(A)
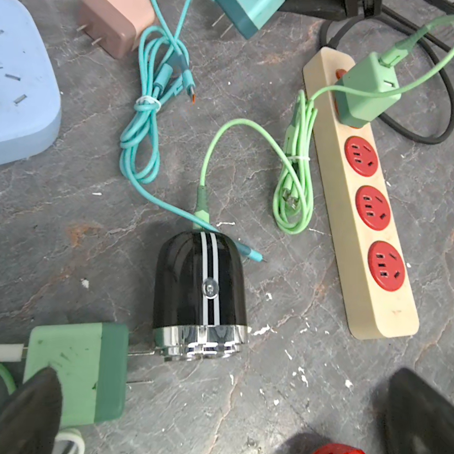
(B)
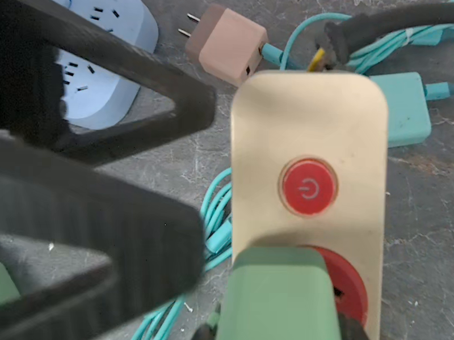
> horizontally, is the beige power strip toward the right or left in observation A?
right
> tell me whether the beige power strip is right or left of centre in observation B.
right
